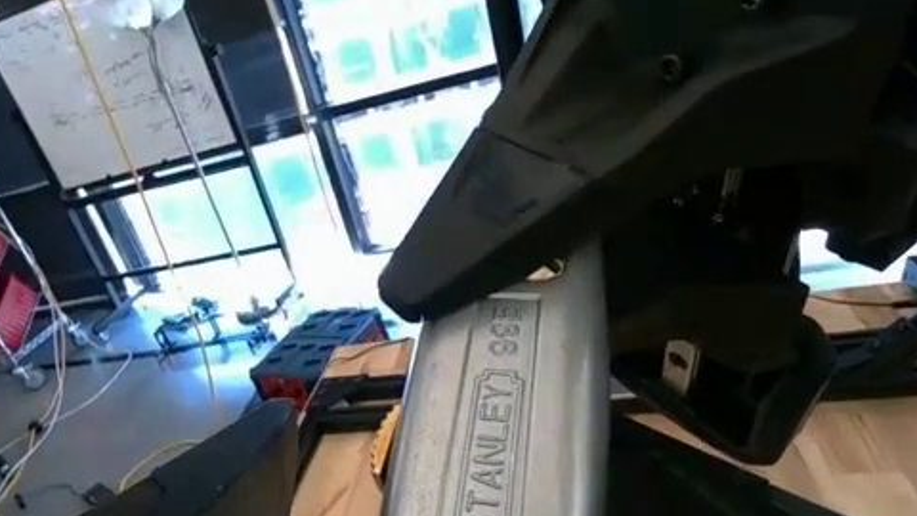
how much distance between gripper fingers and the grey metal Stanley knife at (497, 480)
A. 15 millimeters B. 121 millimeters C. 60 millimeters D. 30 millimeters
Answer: D
